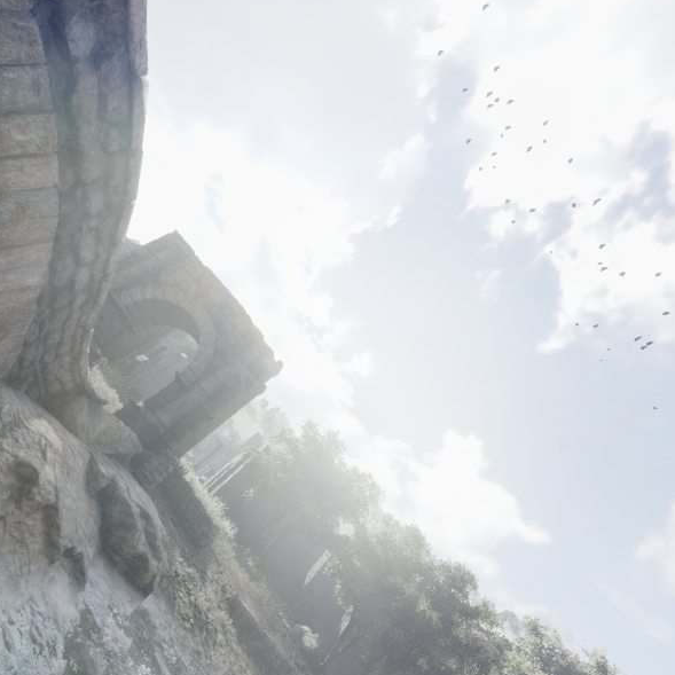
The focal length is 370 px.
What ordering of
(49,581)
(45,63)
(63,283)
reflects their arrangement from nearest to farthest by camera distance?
1. (45,63)
2. (63,283)
3. (49,581)

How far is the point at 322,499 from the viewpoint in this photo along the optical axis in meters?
21.2

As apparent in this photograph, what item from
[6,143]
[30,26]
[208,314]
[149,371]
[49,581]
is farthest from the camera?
[149,371]

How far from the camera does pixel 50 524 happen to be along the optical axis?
5519 millimetres

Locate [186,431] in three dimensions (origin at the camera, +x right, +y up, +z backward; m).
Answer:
(-5.61, -3.48, -13.64)

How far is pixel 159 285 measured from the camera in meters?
15.3

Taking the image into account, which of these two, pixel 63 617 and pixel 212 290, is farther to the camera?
pixel 212 290

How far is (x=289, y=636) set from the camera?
17.0m

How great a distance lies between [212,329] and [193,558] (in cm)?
814

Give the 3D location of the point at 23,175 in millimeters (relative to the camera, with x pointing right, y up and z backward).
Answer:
(-2697, 1385, -3160)

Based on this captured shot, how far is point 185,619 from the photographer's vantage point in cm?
924

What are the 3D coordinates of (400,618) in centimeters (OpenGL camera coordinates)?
(286, -1283, -1682)

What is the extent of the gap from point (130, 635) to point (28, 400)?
528 centimetres

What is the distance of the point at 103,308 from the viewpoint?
1431 centimetres

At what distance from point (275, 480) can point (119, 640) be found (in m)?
16.5

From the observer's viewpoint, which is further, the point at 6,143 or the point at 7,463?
the point at 7,463

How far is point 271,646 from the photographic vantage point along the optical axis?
12.0 meters

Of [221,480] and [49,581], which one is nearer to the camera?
[49,581]

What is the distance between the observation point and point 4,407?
5051mm

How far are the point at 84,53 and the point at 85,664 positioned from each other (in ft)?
26.5

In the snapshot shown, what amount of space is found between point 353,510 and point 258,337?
45.4ft

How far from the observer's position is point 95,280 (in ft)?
16.9

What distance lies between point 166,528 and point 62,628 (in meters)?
6.13
